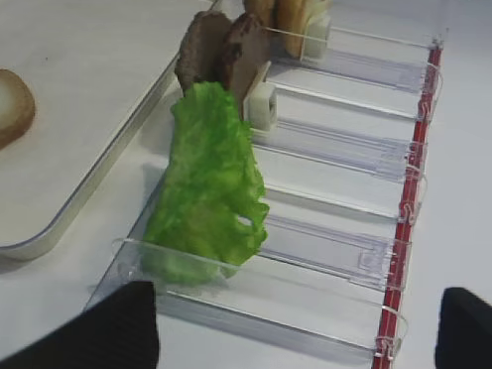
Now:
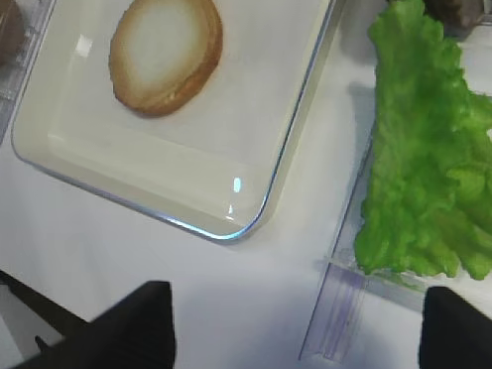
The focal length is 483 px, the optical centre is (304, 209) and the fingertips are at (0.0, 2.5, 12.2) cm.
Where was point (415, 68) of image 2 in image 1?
[204, 115]
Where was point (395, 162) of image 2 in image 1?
[184, 170]
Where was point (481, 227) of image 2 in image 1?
[239, 213]
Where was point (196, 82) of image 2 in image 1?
out of view
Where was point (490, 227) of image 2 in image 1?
[244, 211]
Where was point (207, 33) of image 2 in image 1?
[23, 107]
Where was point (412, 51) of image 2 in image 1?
[202, 107]
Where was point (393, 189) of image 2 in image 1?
[180, 186]
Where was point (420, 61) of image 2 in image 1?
[208, 110]
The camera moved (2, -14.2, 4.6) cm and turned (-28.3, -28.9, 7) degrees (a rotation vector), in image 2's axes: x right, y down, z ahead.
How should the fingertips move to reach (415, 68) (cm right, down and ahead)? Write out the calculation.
Match in image 1: (204, 115)
Lens distortion: small
Without the rotation = (204, 115) rotated by (28.3, 28.9, -7) degrees = (433, -196)
Disparity in y = -196 - 68 = -264 px
Pixels from centre = -196 - 209 = -405 px
Depth = (focal length * move down - pixels from centre * move ahead) / disparity = (483 * (-14.2) - (-405) * 4.6) / (-264) = (-6858.6 - (-1863)) / (-264) = -4995.6 / (-264) = 18.9 cm
Right of the camera = (x - centre x) * depth / focal length = (415 - 304) * 18.9 / 483 = 4.3 cm
Down from the camera = (y - centre y) * depth / focal length = (68 - 209) * 18.9 / 483 = -5.5 cm
Offset = (right, down, depth) - fingertips = (4.3, -5.5, 18.9) - (0.0, 2.5, 12.2) = (4.3, -8.0, 6.7) cm
Is that point where the fingertips would close? no
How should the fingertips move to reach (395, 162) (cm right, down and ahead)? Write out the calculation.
Match in image 1: (184, 170)
Lens distortion: small
Without the rotation = (184, 170) rotated by (28.3, 28.9, -7) degrees = (417, -107)
Disparity in y = -107 - 162 = -269 px
Pixels from centre = -107 - 209 = -316 px
Depth = (focal length * move down - pixels from centre * move ahead) / disparity = (483 * (-14.2) - (-316) * 4.6) / (-269) = (-6858.6 - (-1453.6)) / (-269) = -5405 / (-269) = 20.1 cm
Right of the camera = (x - centre x) * depth / focal length = (395 - 304) * 20.1 / 483 = 3.8 cm
Down from the camera = (y - centre y) * depth / focal length = (162 - 209) * 20.1 / 483 = -2.0 cm
Offset = (right, down, depth) - fingertips = (3.8, -2.0, 20.1) - (0.0, 2.5, 12.2) = (3.8, -4.5, 7.9) cm
Is that point where the fingertips would close? no
